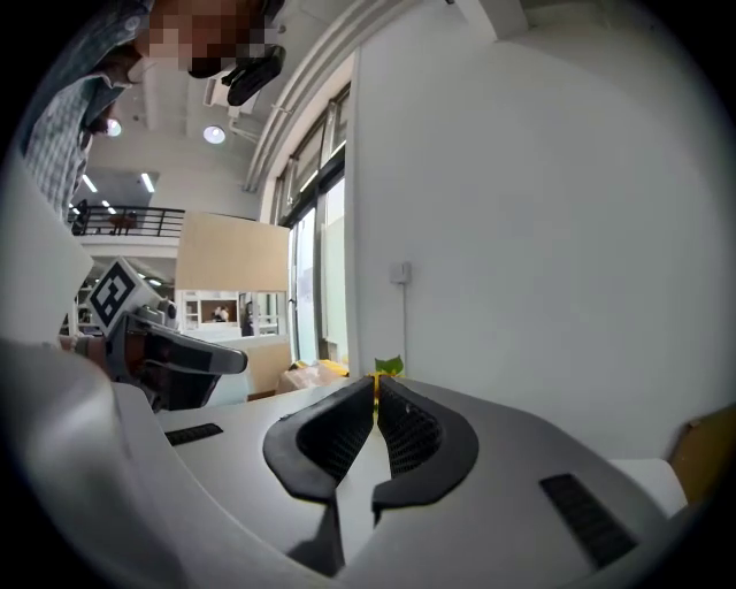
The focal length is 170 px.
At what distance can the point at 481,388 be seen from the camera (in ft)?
1.51

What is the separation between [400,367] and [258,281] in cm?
146.5

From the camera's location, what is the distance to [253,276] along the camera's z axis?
4.410 ft

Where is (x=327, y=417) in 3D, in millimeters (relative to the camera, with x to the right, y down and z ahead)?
(-22, 56, 66)

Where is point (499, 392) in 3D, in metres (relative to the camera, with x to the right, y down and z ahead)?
(0.377, 0.309, 0.419)

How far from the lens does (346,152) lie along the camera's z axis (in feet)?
3.23

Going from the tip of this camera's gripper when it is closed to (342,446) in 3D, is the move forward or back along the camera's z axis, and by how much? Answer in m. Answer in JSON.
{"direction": "back", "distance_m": 0.038}

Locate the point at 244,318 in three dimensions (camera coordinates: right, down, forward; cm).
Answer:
(-241.1, 48.5, 271.9)

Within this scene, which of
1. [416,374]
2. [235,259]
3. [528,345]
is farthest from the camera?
[235,259]

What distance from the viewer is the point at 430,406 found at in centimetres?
6.9

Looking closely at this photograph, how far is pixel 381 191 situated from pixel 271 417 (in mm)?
1038

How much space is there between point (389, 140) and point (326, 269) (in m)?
1.34

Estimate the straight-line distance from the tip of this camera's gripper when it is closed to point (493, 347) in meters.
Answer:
0.51

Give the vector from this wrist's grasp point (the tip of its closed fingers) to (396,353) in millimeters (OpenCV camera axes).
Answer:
(92, 210, 602)

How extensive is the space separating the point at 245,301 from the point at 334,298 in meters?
2.38

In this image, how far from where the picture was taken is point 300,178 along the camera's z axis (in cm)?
271.4

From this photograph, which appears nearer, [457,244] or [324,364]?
[457,244]

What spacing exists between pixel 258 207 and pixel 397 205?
15.380 ft

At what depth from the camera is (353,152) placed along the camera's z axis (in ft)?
3.10

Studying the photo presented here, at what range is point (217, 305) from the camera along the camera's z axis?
7.951 feet

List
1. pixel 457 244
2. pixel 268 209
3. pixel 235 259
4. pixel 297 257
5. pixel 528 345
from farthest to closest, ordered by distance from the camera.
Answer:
1. pixel 268 209
2. pixel 297 257
3. pixel 235 259
4. pixel 457 244
5. pixel 528 345

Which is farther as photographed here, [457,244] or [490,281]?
[457,244]

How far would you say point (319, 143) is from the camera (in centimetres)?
231.7

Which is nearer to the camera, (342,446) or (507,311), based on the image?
(342,446)

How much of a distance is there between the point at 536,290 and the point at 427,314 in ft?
1.18

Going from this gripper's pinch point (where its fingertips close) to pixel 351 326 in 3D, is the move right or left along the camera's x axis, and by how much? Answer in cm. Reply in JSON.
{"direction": "left", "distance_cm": 12.1}

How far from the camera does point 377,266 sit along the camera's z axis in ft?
2.61
